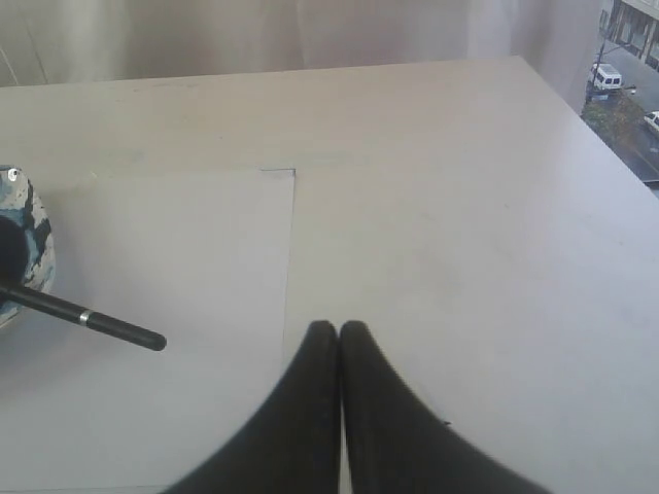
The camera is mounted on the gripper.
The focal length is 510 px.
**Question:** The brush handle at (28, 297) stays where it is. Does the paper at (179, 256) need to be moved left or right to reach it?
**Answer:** left

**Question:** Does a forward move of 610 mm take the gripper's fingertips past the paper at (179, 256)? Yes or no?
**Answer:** Yes

